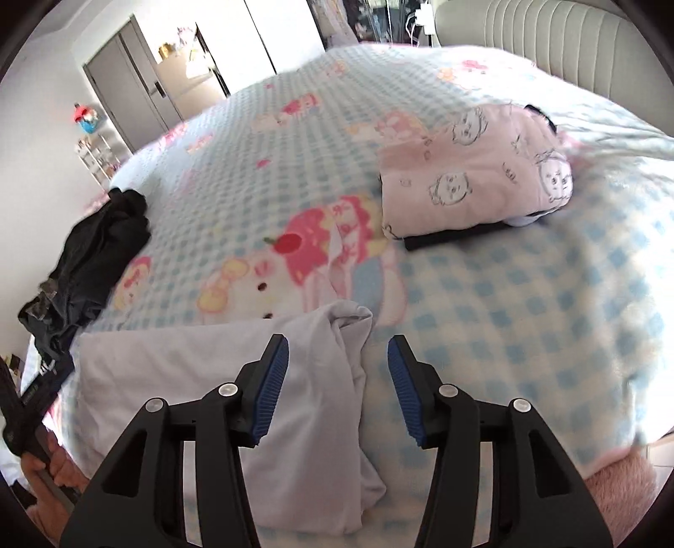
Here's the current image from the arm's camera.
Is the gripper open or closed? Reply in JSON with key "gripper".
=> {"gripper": "open"}
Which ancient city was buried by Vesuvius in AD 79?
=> Pompeii
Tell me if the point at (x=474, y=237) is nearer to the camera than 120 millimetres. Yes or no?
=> No
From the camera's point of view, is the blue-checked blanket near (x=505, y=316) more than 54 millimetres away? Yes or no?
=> Yes
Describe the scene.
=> A black two-fingered gripper reaches over a bed with a pale blue checked cover printed with cartoon characters. A white cloth, a folded pink cartoon-print item and a dark bundle of fabric lie on the bed. Behind it are a pale padded headboard, white walls and a grey door.
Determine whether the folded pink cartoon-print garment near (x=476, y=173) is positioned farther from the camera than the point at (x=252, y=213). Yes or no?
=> No
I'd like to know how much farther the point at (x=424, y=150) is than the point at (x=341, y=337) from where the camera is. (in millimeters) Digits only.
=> 30
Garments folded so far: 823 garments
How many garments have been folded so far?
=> So far, 823 garments have been folded.
